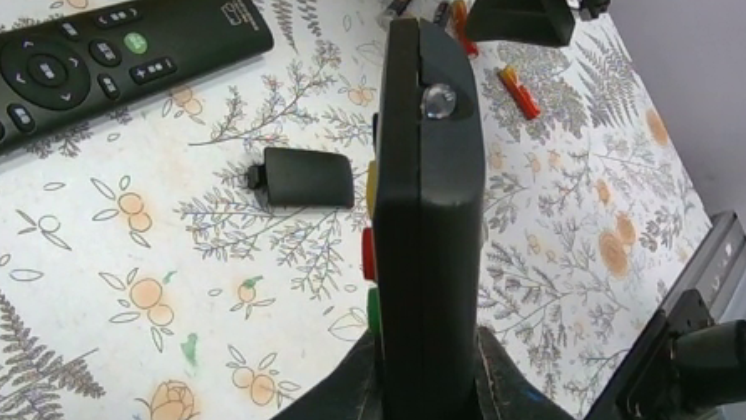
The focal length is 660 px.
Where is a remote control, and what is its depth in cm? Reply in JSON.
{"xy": [5, 89], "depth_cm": 22.3}
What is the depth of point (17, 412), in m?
0.209
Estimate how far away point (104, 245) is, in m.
0.244
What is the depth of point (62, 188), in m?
0.240
